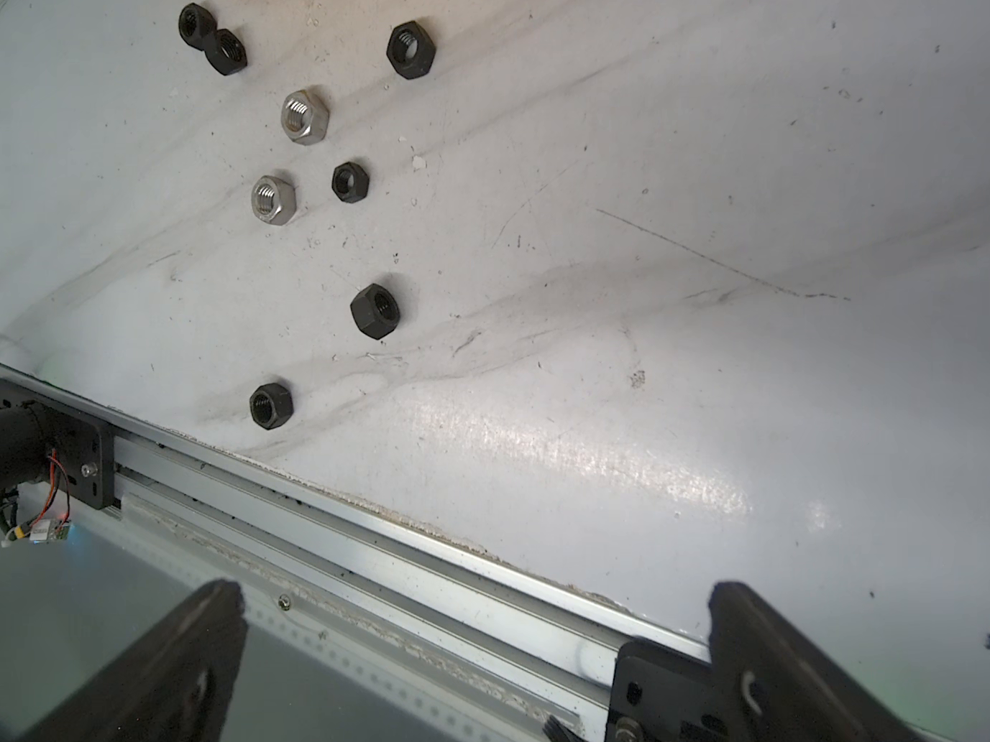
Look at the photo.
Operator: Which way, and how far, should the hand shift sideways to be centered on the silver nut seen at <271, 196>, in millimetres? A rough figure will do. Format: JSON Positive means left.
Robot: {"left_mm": 125}
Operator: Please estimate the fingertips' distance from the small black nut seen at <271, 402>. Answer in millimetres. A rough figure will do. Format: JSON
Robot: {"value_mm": 234}
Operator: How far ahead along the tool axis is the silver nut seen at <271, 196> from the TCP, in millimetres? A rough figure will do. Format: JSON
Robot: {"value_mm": 229}
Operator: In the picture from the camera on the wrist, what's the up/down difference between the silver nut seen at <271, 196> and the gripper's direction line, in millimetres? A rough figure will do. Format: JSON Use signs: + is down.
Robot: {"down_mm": -27}
